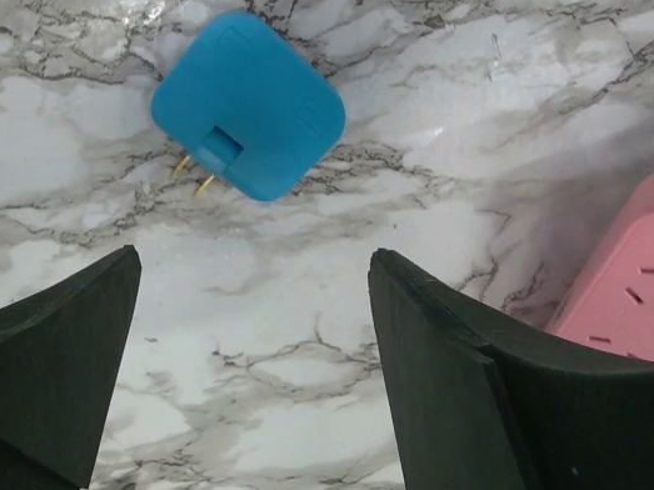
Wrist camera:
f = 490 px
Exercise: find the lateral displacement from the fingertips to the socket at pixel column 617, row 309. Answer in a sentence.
I need to move sideways to line up with the socket at pixel column 617, row 309, and the move is 136 mm right.
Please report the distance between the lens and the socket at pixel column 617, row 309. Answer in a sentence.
The distance from the camera to the socket at pixel column 617, row 309 is 184 mm.
